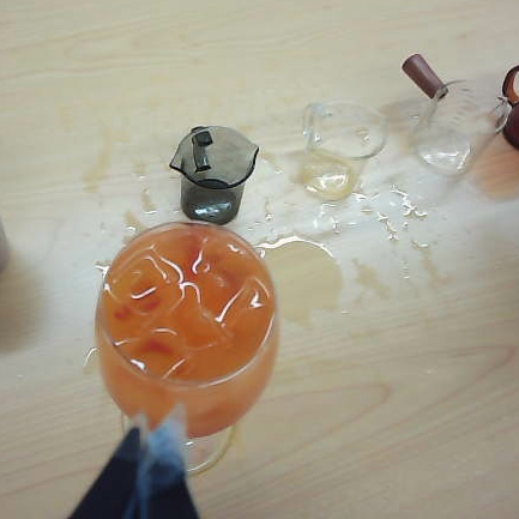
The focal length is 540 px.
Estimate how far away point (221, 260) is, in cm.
20.4
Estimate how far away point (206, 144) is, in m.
0.432
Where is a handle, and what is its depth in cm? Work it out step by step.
Pixel: (416, 66)
Endpoints: (407, 58), (438, 89)
Size in the image = sqrt((438 - 407)^2 + (89 - 58)^2) = 44 px
True size: about 3.9 cm
Distance from the camera = focal length * true size / size in the image = 540 * 3.9 / 44 = 47.9 cm
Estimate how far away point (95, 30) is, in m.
0.555
